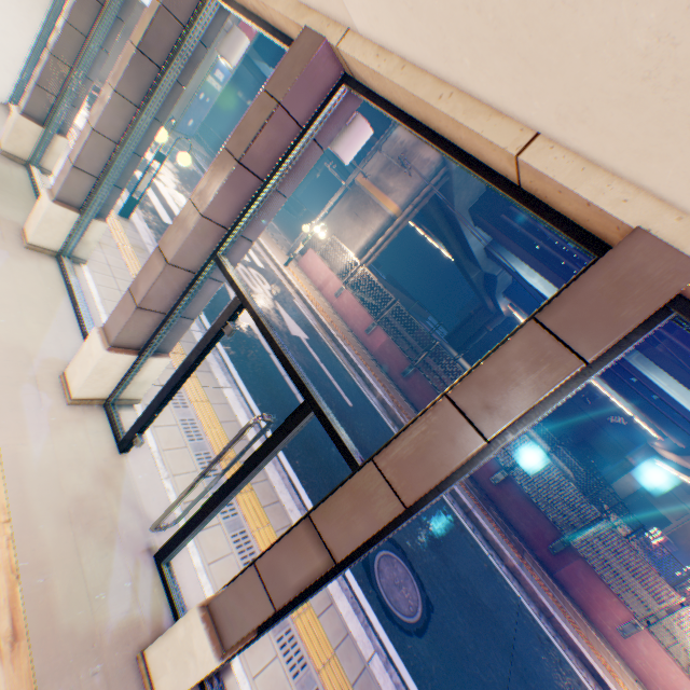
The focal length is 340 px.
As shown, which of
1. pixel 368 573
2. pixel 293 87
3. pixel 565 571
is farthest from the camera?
pixel 565 571

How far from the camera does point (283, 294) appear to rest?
1257 centimetres

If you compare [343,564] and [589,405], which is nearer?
[343,564]

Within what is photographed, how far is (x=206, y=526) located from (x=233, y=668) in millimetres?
1268

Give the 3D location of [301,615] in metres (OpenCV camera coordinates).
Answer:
(-0.48, 2.99, 3.82)

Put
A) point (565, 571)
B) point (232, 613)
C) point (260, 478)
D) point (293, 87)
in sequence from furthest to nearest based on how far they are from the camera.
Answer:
point (565, 571)
point (260, 478)
point (293, 87)
point (232, 613)

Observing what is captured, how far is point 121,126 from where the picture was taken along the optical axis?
15.2 feet

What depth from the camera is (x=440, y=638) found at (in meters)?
5.38

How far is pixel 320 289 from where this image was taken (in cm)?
1562

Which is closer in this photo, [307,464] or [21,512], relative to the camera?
[21,512]

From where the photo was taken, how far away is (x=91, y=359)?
3.62 meters

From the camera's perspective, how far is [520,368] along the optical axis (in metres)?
1.67

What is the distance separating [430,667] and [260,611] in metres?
4.22

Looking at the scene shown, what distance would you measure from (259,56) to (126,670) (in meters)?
40.2

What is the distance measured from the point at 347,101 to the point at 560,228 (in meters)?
2.25

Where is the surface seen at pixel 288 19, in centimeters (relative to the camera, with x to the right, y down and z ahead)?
(-48, -278, 295)

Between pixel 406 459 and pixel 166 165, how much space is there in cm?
1672

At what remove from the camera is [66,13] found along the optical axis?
5.63 m

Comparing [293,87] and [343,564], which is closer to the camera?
[343,564]

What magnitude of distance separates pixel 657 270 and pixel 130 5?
856 cm

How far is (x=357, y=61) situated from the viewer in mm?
2506

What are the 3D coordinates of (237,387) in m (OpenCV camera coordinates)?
(-2.01, 0.80, 6.46)

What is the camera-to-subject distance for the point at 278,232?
60.6 feet
